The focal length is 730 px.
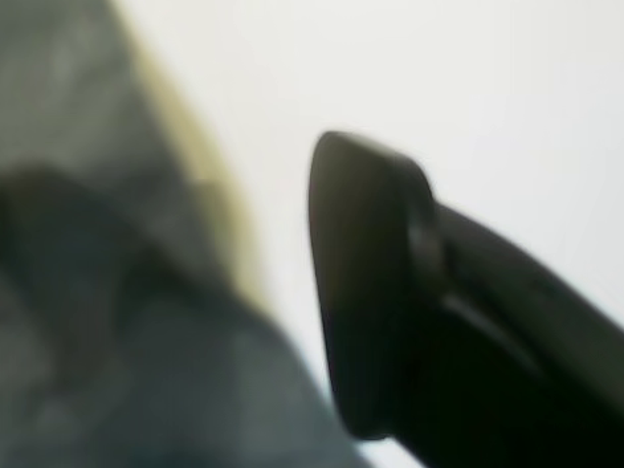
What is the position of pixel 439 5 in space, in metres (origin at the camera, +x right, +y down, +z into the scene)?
(0.023, -0.044, 0.149)

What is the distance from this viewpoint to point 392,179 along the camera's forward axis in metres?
0.09

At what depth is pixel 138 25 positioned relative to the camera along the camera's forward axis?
134 millimetres

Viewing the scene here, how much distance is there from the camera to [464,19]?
0.496ft

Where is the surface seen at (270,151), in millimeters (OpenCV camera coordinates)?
(-9, -16, 145)

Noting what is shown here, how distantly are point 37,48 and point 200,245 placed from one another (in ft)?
0.16

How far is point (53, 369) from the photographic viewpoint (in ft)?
0.43

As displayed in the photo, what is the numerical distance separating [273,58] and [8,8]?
2.02 inches

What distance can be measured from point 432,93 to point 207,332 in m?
0.07

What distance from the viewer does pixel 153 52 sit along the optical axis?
0.14 metres

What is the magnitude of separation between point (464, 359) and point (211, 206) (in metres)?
0.07

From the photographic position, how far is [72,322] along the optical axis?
13.2cm

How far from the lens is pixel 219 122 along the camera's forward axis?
0.464ft

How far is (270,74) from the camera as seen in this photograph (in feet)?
0.47

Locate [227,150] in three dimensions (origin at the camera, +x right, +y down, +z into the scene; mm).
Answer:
(-17, -16, 143)

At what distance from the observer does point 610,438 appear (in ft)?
0.22
